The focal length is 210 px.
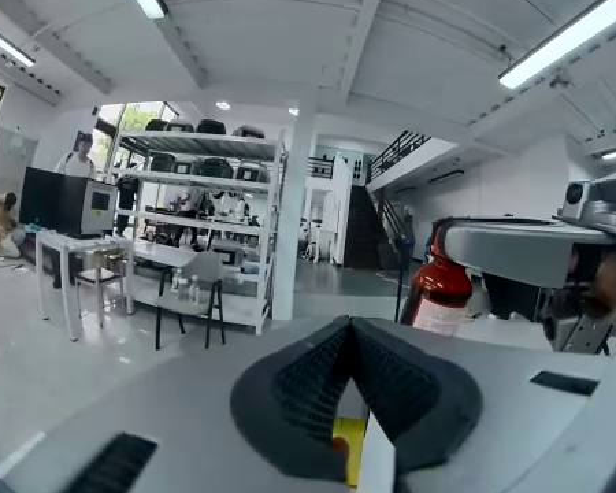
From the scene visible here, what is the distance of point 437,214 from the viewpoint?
495.1cm

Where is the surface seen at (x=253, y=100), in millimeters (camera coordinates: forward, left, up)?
(2419, 828, 1932)

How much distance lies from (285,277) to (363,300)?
105.6cm

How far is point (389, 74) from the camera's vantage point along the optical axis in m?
1.736

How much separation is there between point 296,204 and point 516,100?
3107 mm

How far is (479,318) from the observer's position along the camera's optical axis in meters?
2.417

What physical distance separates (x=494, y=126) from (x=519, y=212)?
1.802 meters

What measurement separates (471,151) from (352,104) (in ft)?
9.183

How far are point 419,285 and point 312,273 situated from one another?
146.71 inches

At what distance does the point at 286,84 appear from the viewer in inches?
88.73

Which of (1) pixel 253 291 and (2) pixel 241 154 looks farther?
(1) pixel 253 291

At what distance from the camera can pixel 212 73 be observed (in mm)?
2166

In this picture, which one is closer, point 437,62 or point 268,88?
point 437,62

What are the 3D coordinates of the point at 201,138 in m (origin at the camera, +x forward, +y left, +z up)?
(1.925, 1.148, 1.056)

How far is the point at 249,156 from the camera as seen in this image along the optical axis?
8.154 ft

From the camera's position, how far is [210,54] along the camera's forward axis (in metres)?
1.788

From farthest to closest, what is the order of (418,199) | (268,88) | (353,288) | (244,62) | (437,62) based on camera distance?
(418,199)
(353,288)
(268,88)
(244,62)
(437,62)

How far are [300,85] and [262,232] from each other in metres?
1.997

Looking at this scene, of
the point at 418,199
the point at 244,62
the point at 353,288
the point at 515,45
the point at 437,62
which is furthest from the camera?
the point at 418,199

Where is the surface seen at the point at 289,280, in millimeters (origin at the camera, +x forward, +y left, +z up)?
(2477, 218, -392)

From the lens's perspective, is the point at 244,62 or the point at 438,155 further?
the point at 438,155

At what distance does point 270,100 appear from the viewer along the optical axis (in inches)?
93.94

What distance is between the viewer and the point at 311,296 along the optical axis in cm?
266.8
